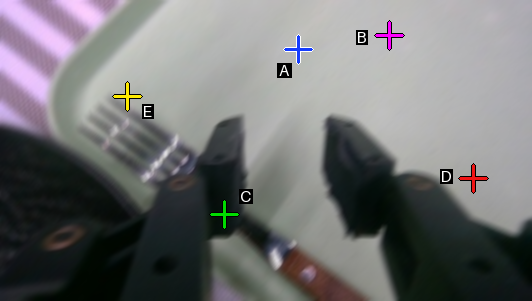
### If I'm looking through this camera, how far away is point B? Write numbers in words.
sixteen centimetres

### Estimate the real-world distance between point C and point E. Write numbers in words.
nine centimetres

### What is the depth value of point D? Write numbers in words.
fourteen centimetres

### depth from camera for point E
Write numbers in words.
fourteen centimetres

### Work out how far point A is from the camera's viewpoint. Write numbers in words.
fifteen centimetres

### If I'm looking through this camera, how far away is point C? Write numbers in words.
eight centimetres

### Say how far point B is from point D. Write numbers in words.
nine centimetres

